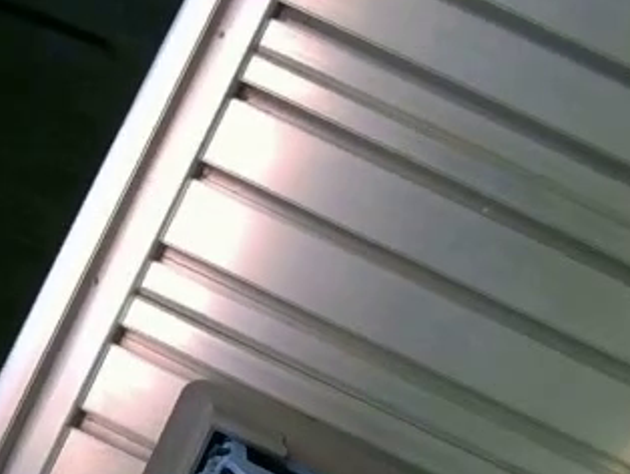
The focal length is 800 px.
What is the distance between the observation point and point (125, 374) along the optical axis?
0.33m

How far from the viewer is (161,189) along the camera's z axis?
348 millimetres

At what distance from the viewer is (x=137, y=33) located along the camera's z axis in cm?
117.7

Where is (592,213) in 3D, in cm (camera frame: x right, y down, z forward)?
(12.0, -0.9, 36.1)

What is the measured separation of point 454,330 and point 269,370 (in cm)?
8.2

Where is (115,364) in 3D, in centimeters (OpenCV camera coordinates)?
(-8.6, 5.5, 33.3)

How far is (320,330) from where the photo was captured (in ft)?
1.13

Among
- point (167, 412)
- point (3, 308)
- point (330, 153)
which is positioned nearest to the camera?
point (167, 412)

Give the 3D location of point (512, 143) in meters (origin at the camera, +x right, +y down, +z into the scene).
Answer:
(0.086, -0.040, 0.363)

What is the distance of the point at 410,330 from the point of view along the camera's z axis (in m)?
0.35

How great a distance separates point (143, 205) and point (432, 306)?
5.24 inches

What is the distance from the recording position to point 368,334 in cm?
34.5

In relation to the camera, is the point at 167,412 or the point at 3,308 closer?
the point at 167,412

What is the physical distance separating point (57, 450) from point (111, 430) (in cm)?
2.5

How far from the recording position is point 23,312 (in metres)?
1.09

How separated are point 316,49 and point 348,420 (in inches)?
6.44

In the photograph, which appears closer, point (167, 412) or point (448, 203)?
point (167, 412)

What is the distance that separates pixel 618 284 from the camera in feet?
1.17

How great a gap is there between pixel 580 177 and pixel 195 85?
174 mm

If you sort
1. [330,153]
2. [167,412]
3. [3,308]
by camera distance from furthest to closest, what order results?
[3,308] > [330,153] > [167,412]

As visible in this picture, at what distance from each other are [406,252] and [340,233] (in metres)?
0.03

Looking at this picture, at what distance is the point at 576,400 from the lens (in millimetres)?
348

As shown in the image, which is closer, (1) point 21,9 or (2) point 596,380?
(2) point 596,380
